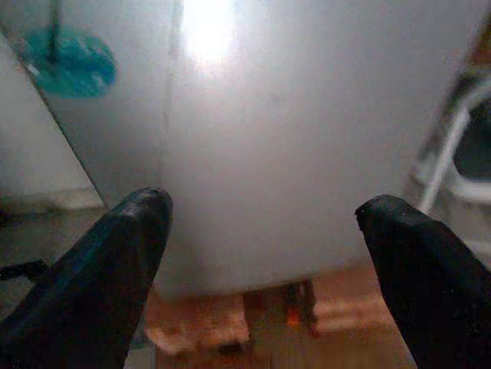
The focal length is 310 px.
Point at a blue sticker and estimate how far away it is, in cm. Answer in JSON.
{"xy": [84, 72], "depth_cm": 26.5}
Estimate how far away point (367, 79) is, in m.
0.314
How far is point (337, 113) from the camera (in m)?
0.338
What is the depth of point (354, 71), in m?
0.306
